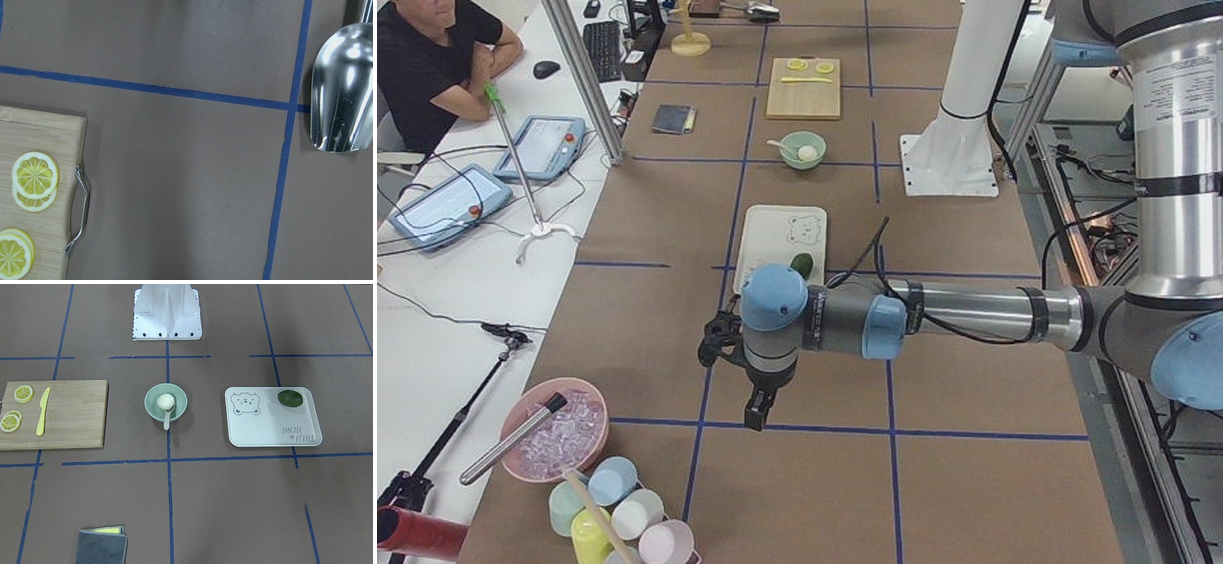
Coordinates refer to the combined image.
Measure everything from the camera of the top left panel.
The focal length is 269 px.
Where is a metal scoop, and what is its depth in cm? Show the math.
Pixel: (344, 99)
Opposite edges: (341, 28), (341, 151)
Apparent size = 151 − 28 = 123 px
Physical size ≈ 14.1 cm
Distance = focal length × physical size ÷ apparent size = 269 × 14.1 ÷ 123 = 30.8 cm
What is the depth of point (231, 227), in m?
0.344
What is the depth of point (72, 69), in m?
0.352
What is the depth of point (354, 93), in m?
0.309
